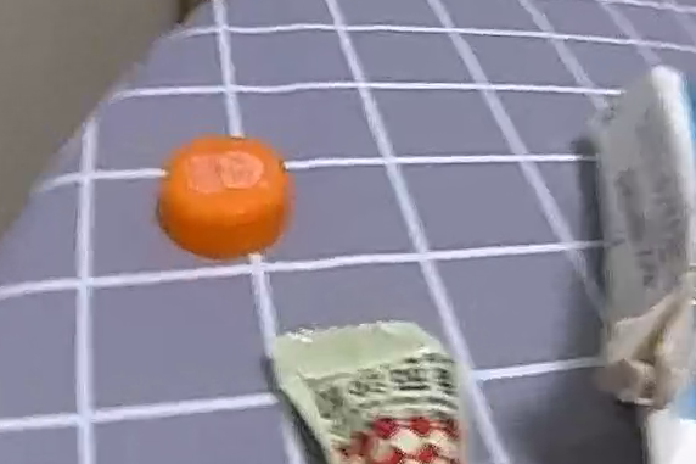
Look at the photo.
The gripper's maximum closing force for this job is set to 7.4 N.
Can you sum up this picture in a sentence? A small rounded orange object, a pale green packet with red and cream printing, and a mostly white package rest on a grey surface crossed by white lines.
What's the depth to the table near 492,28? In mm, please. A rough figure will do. 249
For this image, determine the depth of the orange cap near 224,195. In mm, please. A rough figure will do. 160
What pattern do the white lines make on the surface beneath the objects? A grid of checks
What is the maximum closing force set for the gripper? 7.4 N
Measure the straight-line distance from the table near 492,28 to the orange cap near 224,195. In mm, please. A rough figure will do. 136
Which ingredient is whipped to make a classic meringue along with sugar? Egg whites
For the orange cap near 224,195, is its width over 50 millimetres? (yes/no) no
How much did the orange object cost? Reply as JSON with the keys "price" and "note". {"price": null, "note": "The photo can't show what it cost."}
